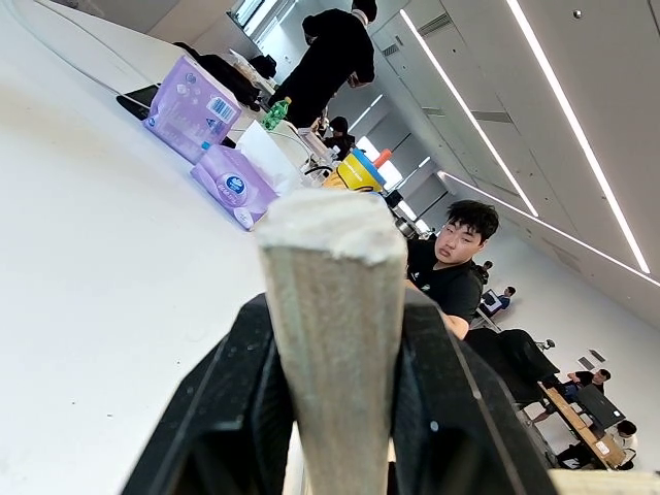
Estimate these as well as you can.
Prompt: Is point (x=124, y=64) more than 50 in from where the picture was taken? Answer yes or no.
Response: No.

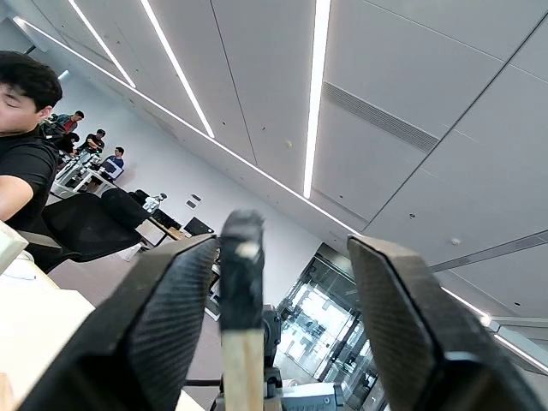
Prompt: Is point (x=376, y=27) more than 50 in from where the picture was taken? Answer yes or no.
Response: Yes.

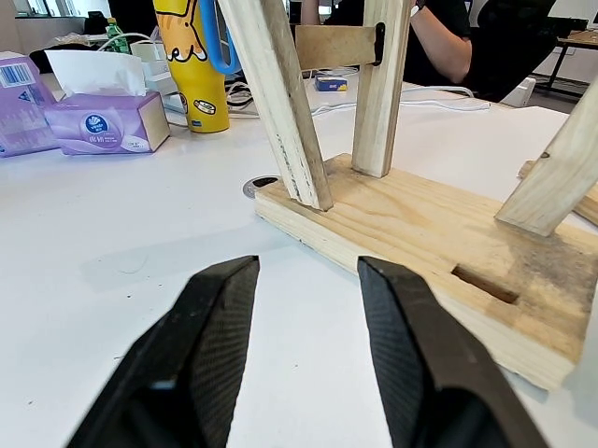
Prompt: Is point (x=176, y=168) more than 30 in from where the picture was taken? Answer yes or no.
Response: No.

